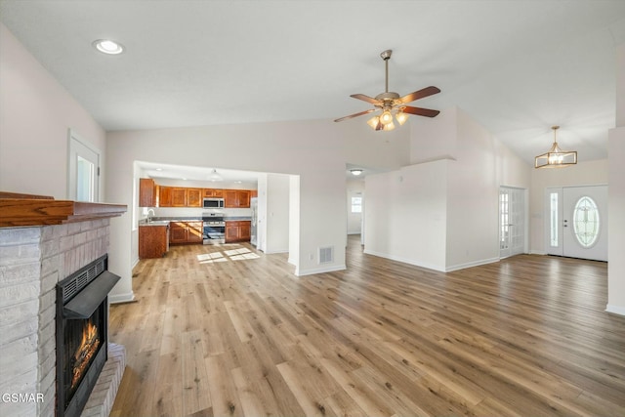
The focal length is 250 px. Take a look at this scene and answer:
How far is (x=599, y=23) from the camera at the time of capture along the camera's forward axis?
283 cm

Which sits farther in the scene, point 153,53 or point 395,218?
point 395,218

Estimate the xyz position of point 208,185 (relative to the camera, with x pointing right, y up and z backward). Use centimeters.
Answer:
(-381, 86, -912)

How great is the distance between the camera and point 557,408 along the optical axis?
166cm

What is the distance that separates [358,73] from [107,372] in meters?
3.68

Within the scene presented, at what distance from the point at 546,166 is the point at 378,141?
3.74 metres

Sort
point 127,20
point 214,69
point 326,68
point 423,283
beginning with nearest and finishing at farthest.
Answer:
point 127,20 → point 214,69 → point 326,68 → point 423,283

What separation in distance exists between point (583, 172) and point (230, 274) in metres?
9.18

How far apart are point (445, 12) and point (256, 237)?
23.0ft

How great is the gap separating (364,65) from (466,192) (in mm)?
4097

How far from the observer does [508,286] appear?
423 cm

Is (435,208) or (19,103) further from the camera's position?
(435,208)

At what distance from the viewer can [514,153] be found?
6.84m

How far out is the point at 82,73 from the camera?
2.05m

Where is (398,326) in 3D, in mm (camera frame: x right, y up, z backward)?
(969, -1325, -2795)

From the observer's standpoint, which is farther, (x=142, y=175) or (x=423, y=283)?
(x=142, y=175)

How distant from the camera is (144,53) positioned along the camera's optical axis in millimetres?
1883

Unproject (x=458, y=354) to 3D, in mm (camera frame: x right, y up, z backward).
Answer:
(1333, -1328, -2275)

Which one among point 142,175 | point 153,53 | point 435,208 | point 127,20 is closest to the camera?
point 127,20

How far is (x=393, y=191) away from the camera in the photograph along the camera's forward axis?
6.45 meters

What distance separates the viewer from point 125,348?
2.34 meters

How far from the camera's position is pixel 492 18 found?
7.88ft

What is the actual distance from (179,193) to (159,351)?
712cm
